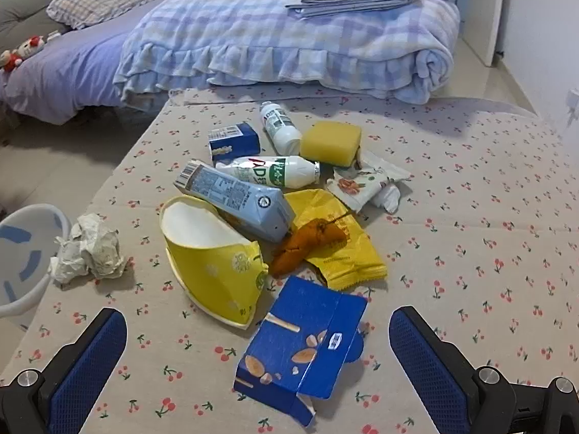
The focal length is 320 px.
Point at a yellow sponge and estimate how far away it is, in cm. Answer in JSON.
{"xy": [332, 140], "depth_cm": 34.5}
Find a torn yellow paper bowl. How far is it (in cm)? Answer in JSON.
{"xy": [215, 265], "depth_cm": 22.4}
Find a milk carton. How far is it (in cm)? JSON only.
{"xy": [236, 199], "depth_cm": 26.9}
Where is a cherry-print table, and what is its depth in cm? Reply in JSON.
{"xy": [487, 270], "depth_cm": 25.4}
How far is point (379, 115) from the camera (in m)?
0.454
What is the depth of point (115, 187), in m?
0.389
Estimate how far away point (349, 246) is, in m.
0.280
